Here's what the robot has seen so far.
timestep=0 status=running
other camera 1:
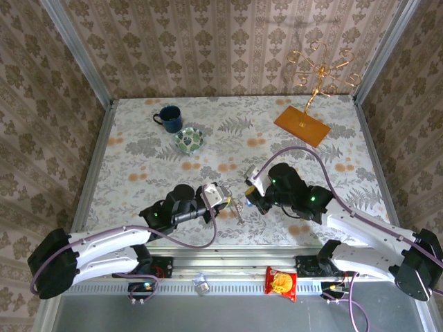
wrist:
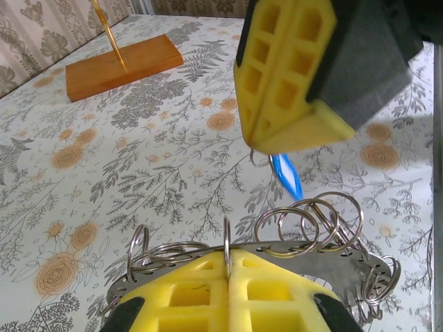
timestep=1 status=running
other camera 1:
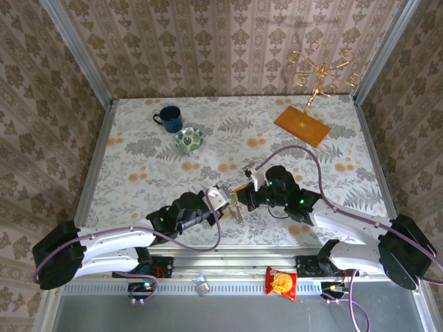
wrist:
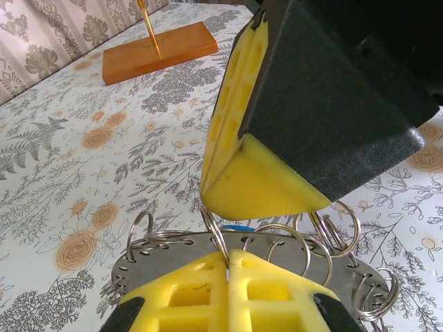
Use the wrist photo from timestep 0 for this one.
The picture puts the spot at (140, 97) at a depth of 45 cm.
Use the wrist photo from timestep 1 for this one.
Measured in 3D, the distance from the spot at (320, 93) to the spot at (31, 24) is 64 cm.
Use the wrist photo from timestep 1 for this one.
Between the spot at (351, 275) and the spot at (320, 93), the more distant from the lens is the spot at (351, 275).
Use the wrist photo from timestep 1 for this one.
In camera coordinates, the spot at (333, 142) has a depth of 7 cm.
